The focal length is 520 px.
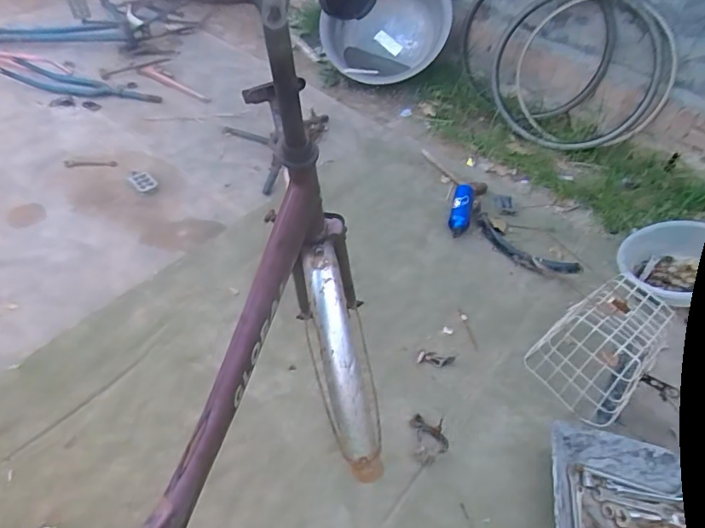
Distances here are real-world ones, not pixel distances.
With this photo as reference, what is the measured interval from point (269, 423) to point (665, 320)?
953 millimetres

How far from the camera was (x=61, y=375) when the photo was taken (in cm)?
121.4

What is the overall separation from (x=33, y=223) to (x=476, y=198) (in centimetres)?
135.5

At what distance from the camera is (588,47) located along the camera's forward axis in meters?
1.73

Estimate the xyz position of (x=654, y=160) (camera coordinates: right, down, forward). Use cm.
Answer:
(103.1, -35.4, 176.5)

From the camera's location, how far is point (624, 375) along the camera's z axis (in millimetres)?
1170

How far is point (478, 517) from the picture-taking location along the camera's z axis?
1.08 m

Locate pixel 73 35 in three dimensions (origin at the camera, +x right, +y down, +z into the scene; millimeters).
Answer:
(-1200, -986, 2222)

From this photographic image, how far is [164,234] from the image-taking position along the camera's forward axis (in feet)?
5.05

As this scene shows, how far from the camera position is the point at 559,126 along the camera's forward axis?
1914mm

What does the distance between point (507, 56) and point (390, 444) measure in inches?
58.38

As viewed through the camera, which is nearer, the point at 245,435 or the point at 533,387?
the point at 245,435

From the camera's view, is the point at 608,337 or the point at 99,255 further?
the point at 99,255

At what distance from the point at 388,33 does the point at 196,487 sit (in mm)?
1925

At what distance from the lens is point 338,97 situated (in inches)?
79.31

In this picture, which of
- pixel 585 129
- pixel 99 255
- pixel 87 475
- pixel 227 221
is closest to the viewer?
pixel 87 475

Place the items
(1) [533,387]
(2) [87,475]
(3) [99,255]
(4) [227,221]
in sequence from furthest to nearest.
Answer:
(4) [227,221]
(3) [99,255]
(1) [533,387]
(2) [87,475]

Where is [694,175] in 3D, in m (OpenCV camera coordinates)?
(1.161, -0.300, 1.754)

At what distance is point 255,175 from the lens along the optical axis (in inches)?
68.17

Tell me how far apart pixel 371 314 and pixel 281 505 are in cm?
54.2

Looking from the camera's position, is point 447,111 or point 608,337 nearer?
point 608,337

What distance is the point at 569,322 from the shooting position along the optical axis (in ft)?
4.00

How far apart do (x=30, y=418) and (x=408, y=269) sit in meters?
1.03
